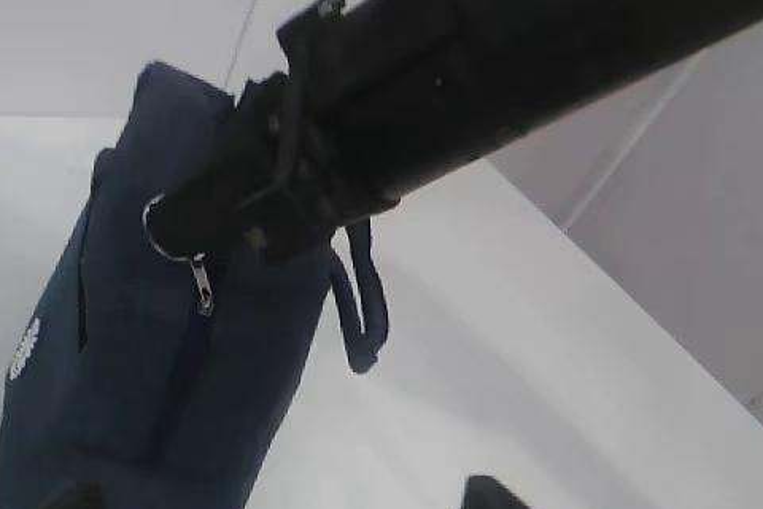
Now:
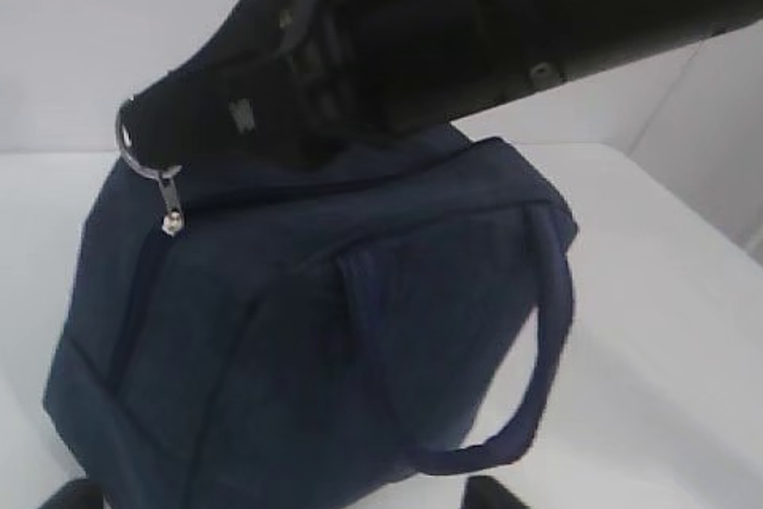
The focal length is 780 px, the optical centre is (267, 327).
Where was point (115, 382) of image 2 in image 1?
moved
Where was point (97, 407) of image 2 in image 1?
moved
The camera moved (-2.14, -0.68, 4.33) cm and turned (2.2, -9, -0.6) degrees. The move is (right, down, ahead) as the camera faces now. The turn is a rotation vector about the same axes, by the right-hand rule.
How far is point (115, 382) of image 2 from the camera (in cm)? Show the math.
Match in image 1: it moved, so can't triangulate
Estimated depth ≈ 31.5 cm
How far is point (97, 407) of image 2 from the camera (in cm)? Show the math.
Match in image 1: it moved, so can't triangulate
Estimated depth ≈ 33.0 cm
